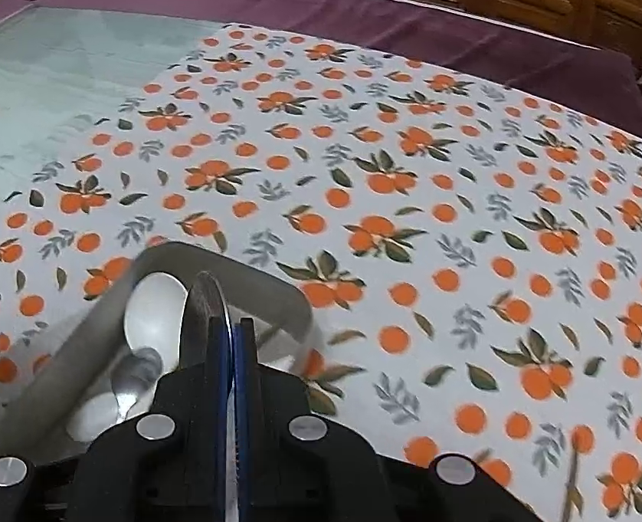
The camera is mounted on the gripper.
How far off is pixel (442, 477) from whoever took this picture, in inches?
2.8
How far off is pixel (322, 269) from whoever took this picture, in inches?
14.1
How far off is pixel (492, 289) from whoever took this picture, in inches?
13.9
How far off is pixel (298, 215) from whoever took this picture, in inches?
15.5
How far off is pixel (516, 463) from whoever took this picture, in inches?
10.5
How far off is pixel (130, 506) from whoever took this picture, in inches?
2.3
